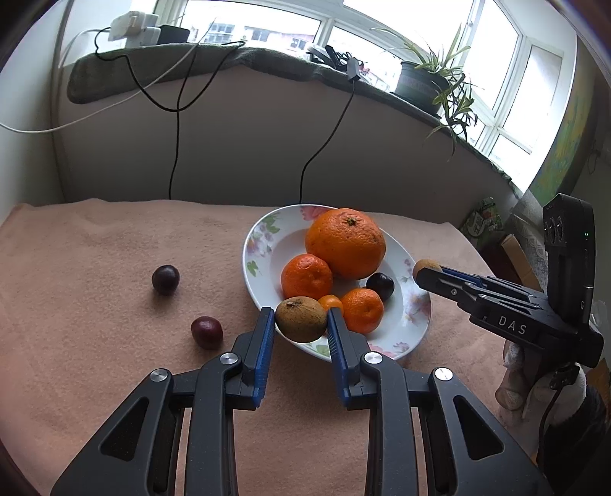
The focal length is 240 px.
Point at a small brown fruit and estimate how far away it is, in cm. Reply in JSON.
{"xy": [300, 316], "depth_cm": 10.9}
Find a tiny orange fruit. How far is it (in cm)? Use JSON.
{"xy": [363, 307], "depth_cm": 16.7}
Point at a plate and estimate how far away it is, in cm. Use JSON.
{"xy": [274, 240], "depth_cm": 21.4}
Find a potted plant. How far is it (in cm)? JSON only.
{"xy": [431, 85], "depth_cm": 36.7}
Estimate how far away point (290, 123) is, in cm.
34.1
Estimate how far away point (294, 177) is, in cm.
41.5
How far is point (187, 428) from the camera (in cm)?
10.2
